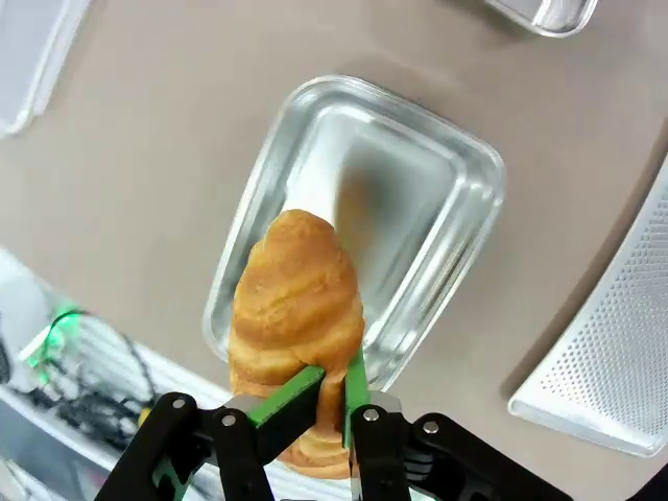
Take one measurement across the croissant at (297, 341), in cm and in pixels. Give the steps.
True span ≈ 4.7 cm
Edge pixels: (229, 335), (357, 348)
Apparent span = sqrt((357 - 229)^2 + (348 - 335)^2) = 129 px
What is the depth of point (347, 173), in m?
0.241
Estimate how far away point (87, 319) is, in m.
0.474
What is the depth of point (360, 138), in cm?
23.2
